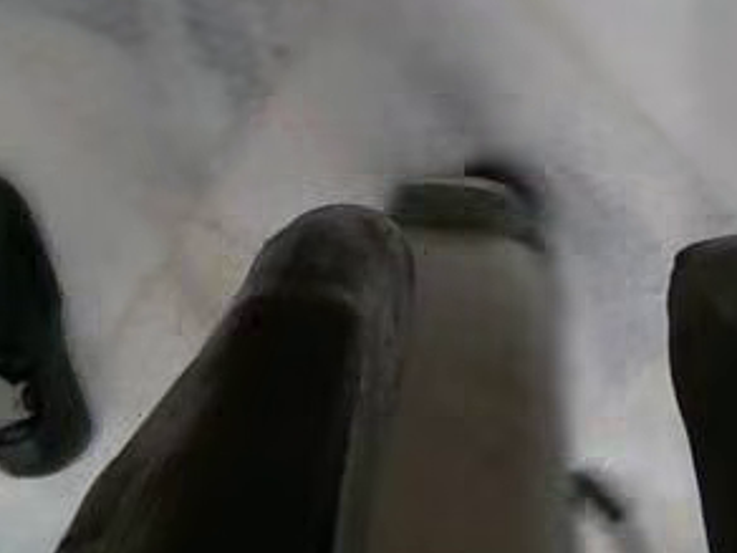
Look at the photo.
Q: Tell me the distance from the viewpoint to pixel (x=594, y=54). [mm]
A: 603mm.
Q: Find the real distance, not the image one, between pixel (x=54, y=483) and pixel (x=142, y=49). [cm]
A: 29.4cm.
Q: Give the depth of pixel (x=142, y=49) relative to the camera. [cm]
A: 62.8cm.
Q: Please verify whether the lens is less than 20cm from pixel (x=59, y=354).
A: No.
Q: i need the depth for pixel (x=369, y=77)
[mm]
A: 615mm.
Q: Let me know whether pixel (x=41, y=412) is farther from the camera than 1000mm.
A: No.
